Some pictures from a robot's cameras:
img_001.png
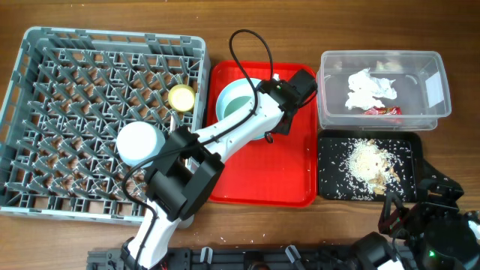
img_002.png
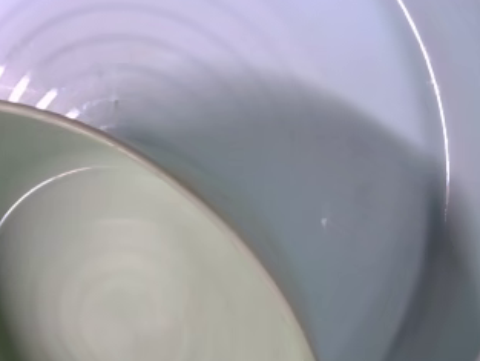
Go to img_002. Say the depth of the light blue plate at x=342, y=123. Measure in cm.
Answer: 11.3
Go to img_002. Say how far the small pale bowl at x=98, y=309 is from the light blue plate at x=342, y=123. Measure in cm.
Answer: 8.1
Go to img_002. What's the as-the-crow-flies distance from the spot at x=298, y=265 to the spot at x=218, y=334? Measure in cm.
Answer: 2.8
